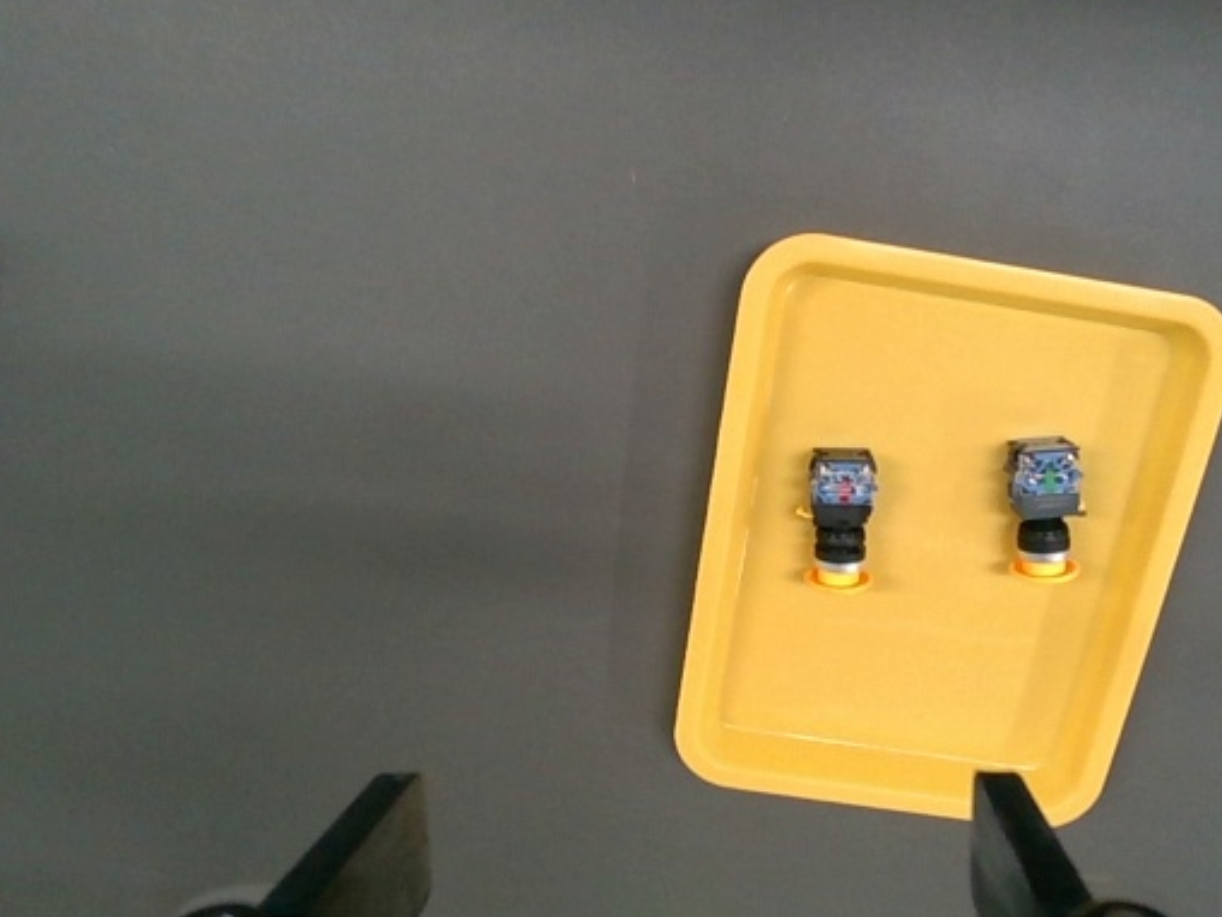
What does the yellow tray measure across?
approximately 10.4 inches
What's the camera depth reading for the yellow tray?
approximately 22.8 inches
